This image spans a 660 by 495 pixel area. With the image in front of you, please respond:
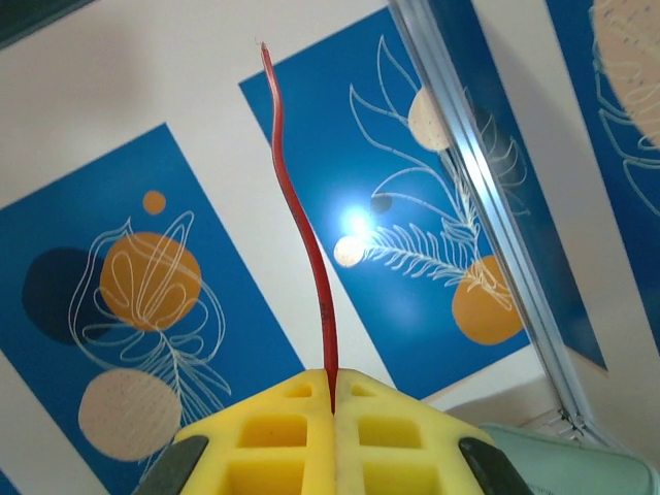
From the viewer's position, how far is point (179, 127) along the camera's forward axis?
609 millimetres

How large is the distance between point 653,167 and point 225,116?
527mm

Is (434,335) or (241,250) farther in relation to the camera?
(434,335)

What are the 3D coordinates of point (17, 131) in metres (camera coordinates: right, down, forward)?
(-0.458, -0.171, 0.592)

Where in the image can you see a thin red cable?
[298,216]

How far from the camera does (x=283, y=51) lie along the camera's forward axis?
600mm

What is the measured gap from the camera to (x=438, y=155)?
0.646m

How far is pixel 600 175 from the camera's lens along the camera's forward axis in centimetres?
41.4

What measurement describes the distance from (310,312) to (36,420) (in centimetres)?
49.7

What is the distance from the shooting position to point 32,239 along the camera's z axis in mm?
622

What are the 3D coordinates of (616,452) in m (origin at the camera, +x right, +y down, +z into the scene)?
(0.371, 0.264, 0.517)

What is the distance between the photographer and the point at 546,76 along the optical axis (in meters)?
0.420

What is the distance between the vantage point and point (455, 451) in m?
0.061

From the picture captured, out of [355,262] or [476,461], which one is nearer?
[476,461]

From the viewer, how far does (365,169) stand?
25.27 inches

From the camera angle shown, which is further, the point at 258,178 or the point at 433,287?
the point at 433,287

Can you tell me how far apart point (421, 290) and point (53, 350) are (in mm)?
616

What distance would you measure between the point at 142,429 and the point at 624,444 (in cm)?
79.9
